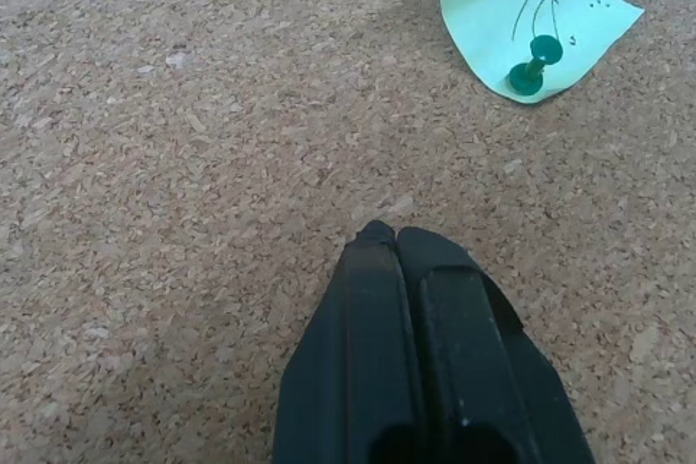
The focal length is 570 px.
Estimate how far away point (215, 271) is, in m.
0.101
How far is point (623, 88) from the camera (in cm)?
12.9
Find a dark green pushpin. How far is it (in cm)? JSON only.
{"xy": [546, 49], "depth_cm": 12.1}
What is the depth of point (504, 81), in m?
0.127
